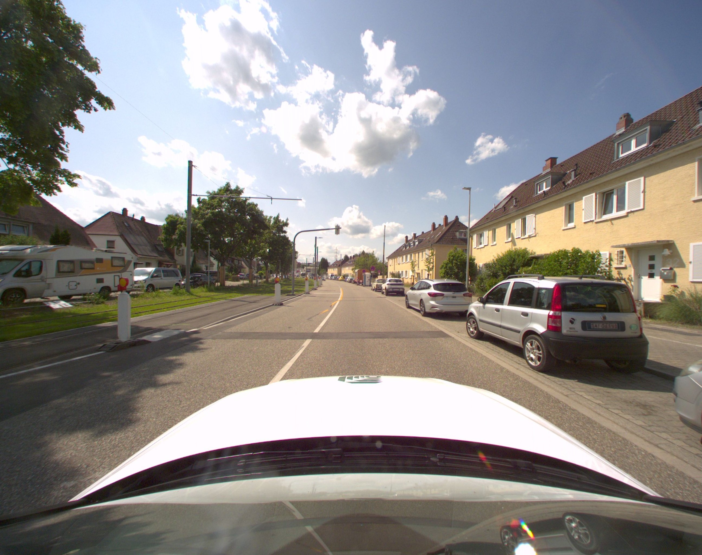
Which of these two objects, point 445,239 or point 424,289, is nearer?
point 424,289

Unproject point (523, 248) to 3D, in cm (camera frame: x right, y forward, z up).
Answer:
(1121, 1759, 180)

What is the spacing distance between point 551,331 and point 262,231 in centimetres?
3509

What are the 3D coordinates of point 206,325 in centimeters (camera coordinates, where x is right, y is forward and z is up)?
(-473, 831, -155)

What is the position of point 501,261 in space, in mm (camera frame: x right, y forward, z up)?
(9688, 17472, 943)

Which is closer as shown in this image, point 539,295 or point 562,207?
point 539,295

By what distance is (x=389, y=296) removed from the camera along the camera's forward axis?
2119 cm

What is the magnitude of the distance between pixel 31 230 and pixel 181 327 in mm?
29026

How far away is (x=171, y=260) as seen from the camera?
42088mm

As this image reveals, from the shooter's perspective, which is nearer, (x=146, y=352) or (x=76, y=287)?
(x=146, y=352)

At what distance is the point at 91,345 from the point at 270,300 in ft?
36.3

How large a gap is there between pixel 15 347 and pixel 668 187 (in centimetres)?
2025

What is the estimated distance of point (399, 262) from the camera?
2166 inches

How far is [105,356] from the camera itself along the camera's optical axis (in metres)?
5.19

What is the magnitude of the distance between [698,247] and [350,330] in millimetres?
12228

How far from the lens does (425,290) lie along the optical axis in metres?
10.5

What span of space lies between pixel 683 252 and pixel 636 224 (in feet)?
6.83

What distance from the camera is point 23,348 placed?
18.7 feet

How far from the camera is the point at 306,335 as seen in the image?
692cm

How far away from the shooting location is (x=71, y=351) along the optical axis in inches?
217

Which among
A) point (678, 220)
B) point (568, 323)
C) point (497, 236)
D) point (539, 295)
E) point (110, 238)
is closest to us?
point (568, 323)

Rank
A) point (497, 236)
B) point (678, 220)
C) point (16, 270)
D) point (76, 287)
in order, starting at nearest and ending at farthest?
point (678, 220), point (16, 270), point (76, 287), point (497, 236)

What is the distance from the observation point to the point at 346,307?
13.3 meters
